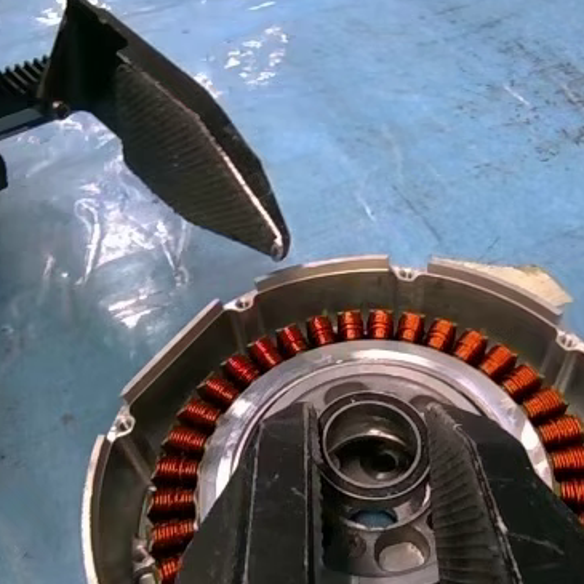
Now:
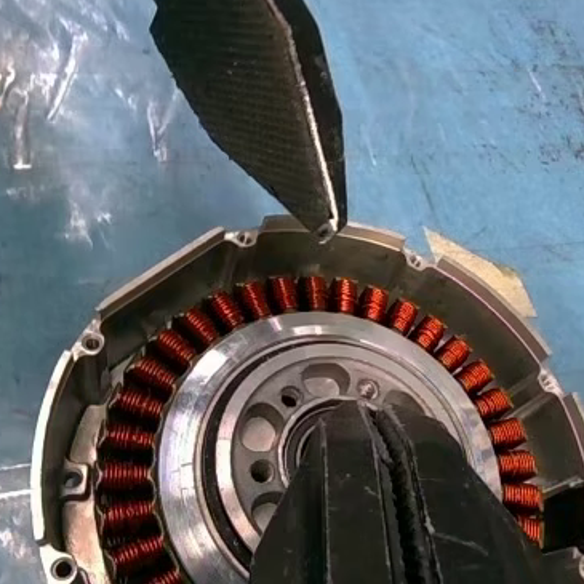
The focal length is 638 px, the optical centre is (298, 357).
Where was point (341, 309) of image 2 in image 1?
[348, 337]
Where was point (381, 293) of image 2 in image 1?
[384, 313]
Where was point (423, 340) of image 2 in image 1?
[434, 341]
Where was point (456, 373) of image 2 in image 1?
[476, 362]
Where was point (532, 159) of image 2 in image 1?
[532, 160]
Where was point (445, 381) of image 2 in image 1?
[463, 371]
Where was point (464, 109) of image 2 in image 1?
[452, 143]
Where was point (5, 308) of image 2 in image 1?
[73, 440]
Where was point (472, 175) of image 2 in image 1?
[475, 194]
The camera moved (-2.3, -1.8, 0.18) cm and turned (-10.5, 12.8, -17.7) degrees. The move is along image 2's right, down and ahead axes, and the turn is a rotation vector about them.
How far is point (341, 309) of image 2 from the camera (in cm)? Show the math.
In image 1: (348, 337)
Lens distortion: small
With the camera's turn undone = (348, 337) rotated by (10.5, -12.8, 17.7) degrees = (228, 213)
Shift in x = 228 − 341 = -113 px
Pixels from centre = 228 − 298 = -70 px
Depth = (focal length × move right − pixels from centre × move ahead) / shift = (638 × (-2.3) − (-70) × 0.18) / (-113) = (-1467.4 − (-12.6)) / (-113) = -1454.8 / (-113) = 12.9 cm
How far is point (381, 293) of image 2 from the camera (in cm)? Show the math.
In image 1: (384, 313)
Lens distortion: small
With the camera's turn undone = (384, 313) rotated by (10.5, -12.8, 17.7) degrees = (271, 202)
Shift in x = 271 − 381 = -110 px
Pixels from centre = 271 − 298 = -27 px
Depth = (focal length × move right − pixels from centre × move ahead) / shift = (638 × (-2.3) − (-27) × 0.18) / (-110) = (-1467.4 − (-4.86)) / (-110) = -1462.54 / (-110) = 13.3 cm
